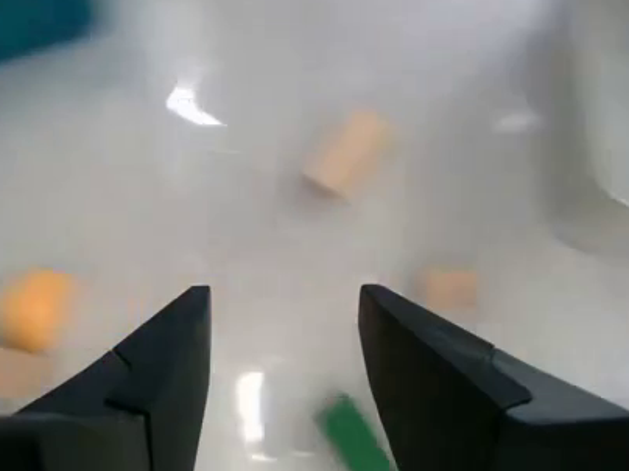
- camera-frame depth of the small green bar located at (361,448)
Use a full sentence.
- The small green bar located at (361,448) appears at a camera distance of 29.2 centimeters.
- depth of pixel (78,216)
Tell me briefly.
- Pixel (78,216) appears at a camera distance of 35.7 centimeters.
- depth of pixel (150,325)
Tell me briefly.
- Pixel (150,325) appears at a camera distance of 8.2 centimeters.
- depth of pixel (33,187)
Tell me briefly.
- Pixel (33,187) appears at a camera distance of 36.6 centimeters.
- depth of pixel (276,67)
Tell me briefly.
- Pixel (276,67) appears at a camera distance of 38.5 centimeters.
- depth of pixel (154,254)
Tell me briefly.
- Pixel (154,254) appears at a camera distance of 34.5 centimeters.
